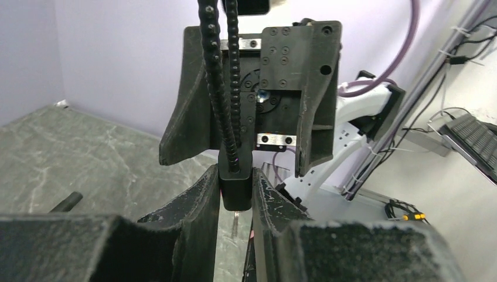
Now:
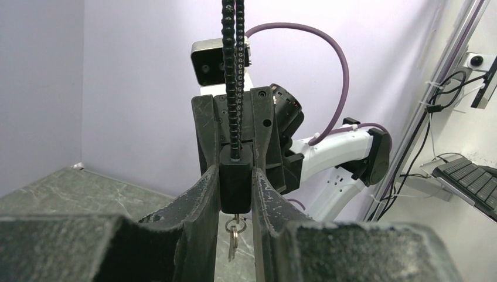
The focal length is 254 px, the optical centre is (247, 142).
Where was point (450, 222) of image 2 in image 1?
[438, 174]
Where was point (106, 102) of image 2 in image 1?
[86, 32]
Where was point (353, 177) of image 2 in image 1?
[359, 132]
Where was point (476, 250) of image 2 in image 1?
[455, 199]
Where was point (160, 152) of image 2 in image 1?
[151, 92]
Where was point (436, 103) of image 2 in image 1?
[459, 53]
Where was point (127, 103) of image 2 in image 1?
[110, 34]
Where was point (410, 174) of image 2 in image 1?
[412, 128]
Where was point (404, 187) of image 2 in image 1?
[404, 140]
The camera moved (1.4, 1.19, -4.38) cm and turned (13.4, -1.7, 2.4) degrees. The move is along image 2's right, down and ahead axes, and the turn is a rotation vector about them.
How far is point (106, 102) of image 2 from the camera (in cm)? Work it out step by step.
Match in image 1: (86, 32)
Lens distortion: small
Without the rotation = (86, 32) rotated by (-13.4, 1.7, -2.4) degrees = (103, 104)
Disparity in x = 103 − 106 = -3 px, too small to triangulate
Estimated depth ≈ 83.4 cm
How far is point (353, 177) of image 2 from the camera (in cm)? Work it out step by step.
Match in image 1: (359, 132)
Lens distortion: small
Without the rotation = (359, 132) rotated by (-13.4, 1.7, -2.4) degrees = (371, 187)
Disparity in x = 371 − 353 = 18 px
Pixels from centre = 371 − 247 = 124 px
Depth = (focal length × move right − pixels from centre × move ahead) / disparity = (254 × 1.4 − 124 × (-4.38)) / 18 = (355.6 − (-543.12)) / 18 = 898.72 / 18 = 49.9 cm
